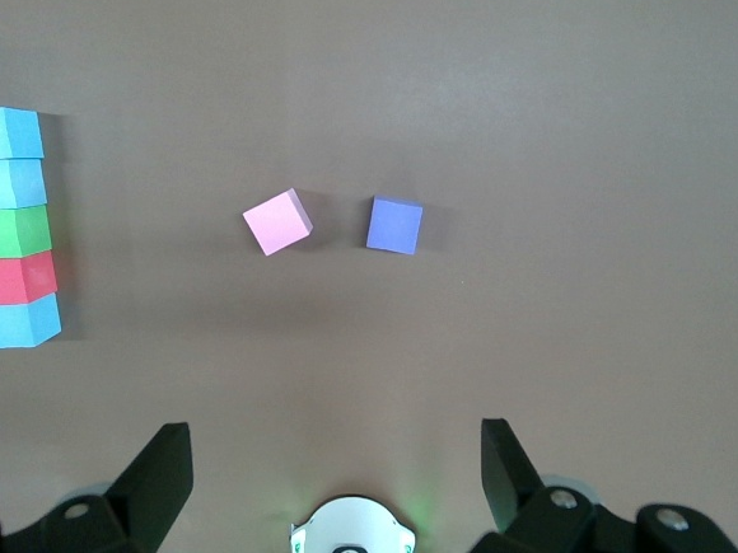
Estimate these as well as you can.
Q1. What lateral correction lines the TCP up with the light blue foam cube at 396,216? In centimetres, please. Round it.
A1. Right: 5 centimetres.

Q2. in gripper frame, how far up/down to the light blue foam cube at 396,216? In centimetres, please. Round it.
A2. Up: 5 centimetres.

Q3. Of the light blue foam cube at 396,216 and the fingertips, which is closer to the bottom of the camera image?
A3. The fingertips.

